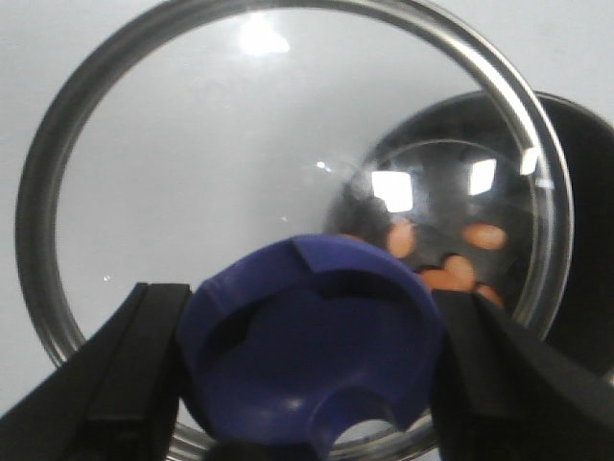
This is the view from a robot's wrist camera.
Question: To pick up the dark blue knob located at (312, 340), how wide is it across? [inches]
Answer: Around 2.0 in across.

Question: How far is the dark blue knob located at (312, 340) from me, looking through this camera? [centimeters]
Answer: 9.5 cm or so.

